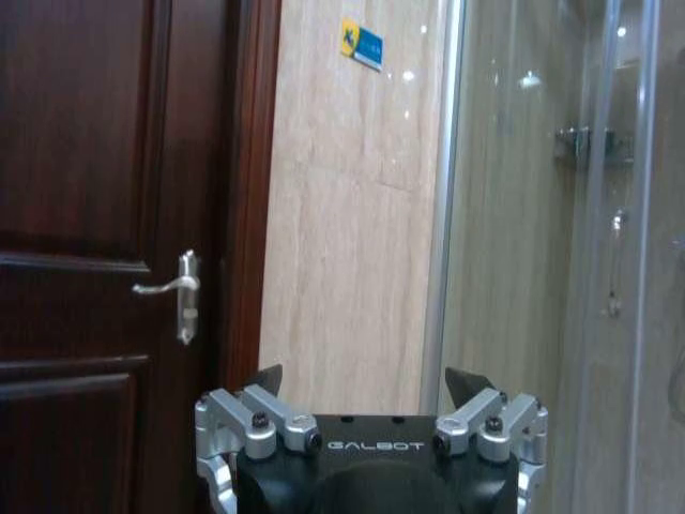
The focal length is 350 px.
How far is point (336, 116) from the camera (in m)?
0.806
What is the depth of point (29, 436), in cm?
62.9
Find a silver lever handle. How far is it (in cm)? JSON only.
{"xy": [186, 286], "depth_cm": 72.3}
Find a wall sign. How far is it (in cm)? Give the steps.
Position in the image: (360, 43)
Opposite edges: (342, 34), (382, 54)
Apparent size = √((382 − 342)² + (54 − 34)²) = 45 px
Actual size ≈ 11.2 cm
Depth = focal length × actual size / apparent size = 350 × 11.2 / 45 = 87.1 cm
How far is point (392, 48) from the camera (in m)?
0.888
